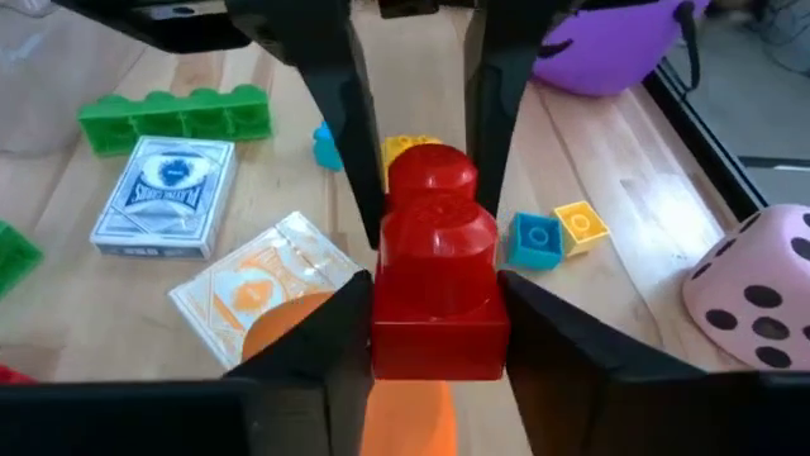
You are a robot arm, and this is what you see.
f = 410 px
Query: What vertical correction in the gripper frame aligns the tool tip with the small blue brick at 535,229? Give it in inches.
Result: Down 1.9 in.
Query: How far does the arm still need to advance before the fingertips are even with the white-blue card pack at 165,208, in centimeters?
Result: Around 15.1 cm.
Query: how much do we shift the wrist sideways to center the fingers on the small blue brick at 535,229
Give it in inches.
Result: Right 3.2 in.
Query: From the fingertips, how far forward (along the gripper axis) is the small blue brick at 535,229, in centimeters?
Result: Around 17.2 cm.
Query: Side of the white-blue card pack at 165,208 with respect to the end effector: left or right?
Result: Left.
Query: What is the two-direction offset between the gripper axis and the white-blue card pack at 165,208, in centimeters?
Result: Left 16.1 cm / down 2.6 cm.
